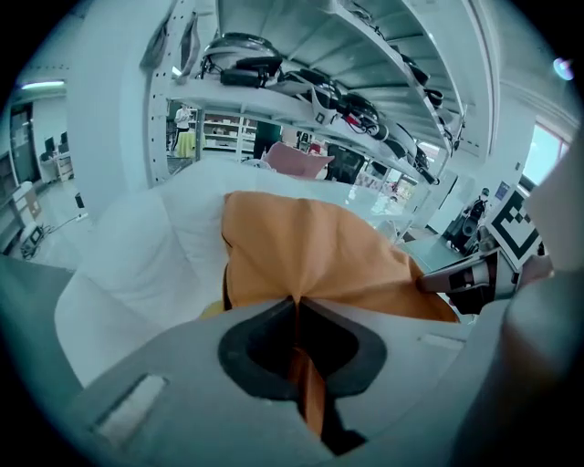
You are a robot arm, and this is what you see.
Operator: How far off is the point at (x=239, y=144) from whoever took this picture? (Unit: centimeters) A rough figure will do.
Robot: Estimated at 387 cm.
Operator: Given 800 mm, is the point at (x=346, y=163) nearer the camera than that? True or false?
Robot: False
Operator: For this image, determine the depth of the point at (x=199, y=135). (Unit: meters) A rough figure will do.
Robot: The point at (x=199, y=135) sits about 0.65 m away.
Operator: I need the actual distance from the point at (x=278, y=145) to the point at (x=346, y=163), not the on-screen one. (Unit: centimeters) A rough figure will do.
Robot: About 83 cm, straight-line.
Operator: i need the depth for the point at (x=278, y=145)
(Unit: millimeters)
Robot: It's about 921 mm away.
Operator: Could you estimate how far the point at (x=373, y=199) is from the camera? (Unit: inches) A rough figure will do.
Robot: It's about 48 in away.
